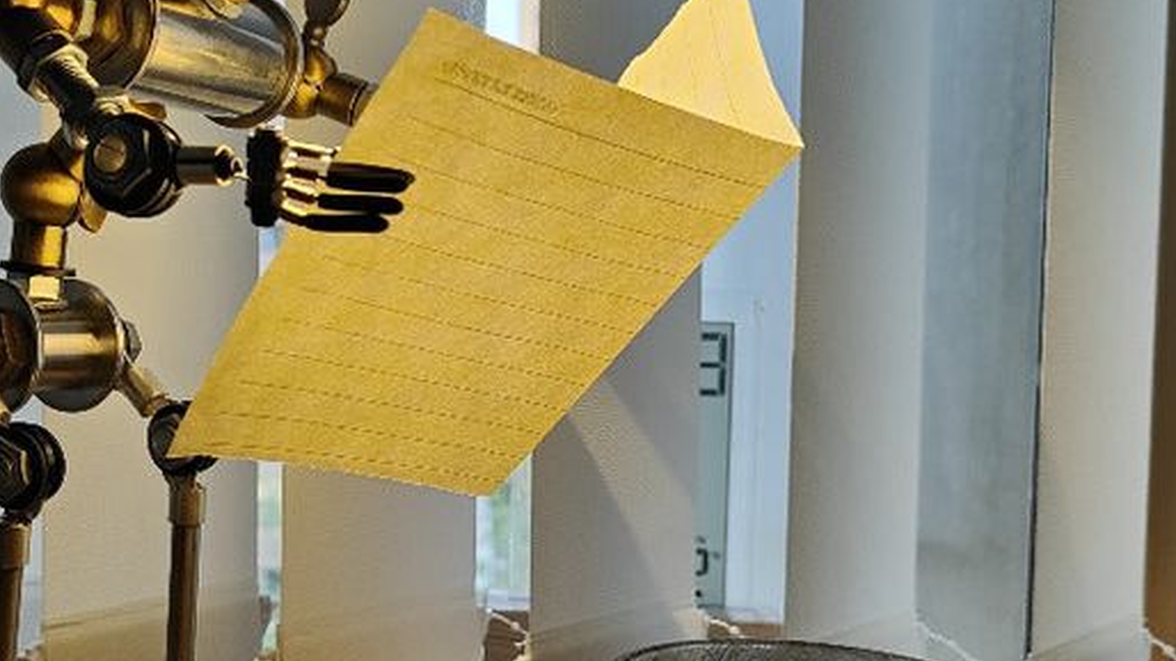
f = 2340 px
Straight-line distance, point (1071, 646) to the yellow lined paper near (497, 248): 9.9 inches.
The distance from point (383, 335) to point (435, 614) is 7.4 inches.
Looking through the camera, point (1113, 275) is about 26.3 inches away.
